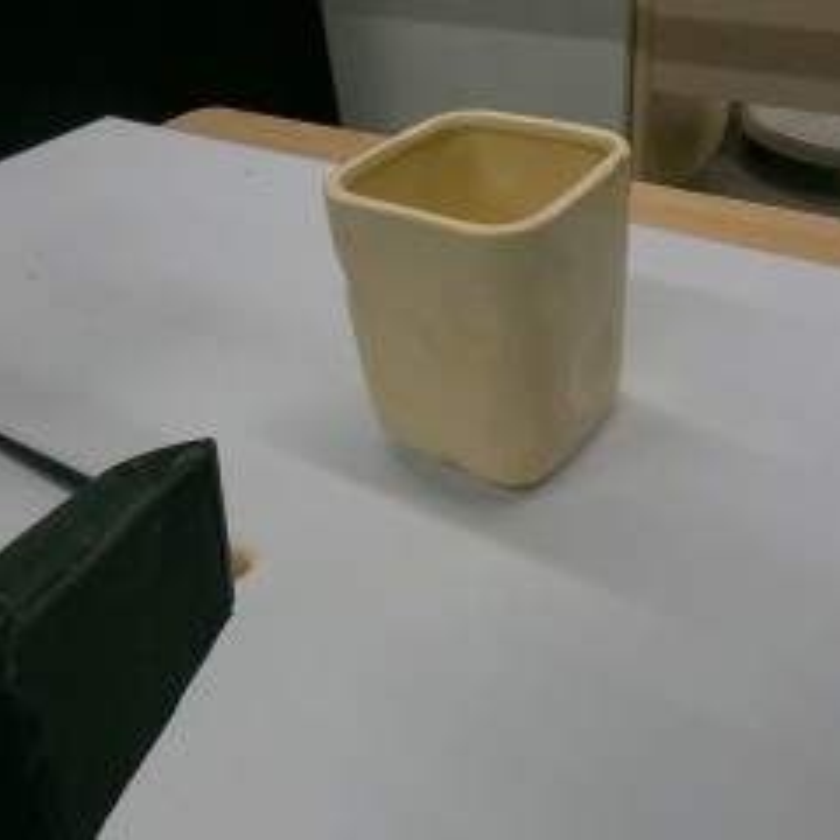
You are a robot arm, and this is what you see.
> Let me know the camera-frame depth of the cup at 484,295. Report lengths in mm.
about 223 millimeters
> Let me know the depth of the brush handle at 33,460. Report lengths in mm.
about 310 millimeters
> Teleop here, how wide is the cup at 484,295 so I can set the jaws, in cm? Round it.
about 10 centimeters
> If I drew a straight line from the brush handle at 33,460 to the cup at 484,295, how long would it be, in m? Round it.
about 0.21 meters
